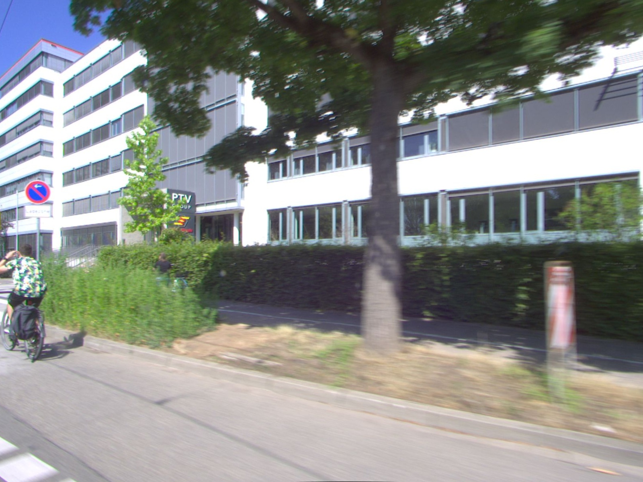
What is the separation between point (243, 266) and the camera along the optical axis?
12276 mm

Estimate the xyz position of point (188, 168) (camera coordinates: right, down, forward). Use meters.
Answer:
(-9.12, -4.83, 27.95)

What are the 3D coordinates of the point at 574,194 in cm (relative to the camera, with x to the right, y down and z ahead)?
(1081, -193, 1631)

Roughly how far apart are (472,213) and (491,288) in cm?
1407

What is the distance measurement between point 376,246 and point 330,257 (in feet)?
16.7

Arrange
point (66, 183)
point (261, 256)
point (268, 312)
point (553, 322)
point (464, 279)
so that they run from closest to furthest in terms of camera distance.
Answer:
point (553, 322) < point (464, 279) < point (268, 312) < point (261, 256) < point (66, 183)

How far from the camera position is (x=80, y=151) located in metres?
41.8

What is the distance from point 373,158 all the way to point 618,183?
38.9 feet

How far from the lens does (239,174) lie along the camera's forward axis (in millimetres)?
8496

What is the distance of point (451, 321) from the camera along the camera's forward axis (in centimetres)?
814

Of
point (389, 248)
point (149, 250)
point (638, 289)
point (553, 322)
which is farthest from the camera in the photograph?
point (149, 250)

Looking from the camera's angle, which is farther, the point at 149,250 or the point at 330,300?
the point at 149,250

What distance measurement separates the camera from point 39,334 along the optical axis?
602cm

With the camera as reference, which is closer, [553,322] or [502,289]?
[553,322]

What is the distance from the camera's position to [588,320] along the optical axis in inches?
255

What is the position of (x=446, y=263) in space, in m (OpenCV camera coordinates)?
(2.69, 0.47, 8.32)

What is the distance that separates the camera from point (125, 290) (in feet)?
28.2

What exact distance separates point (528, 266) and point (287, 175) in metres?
21.8

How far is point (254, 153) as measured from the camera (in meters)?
7.79

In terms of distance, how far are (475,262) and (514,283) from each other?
0.81 m

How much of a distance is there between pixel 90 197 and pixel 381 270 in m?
42.0

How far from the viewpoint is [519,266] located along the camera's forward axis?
718cm

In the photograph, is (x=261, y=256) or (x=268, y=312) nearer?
(x=268, y=312)
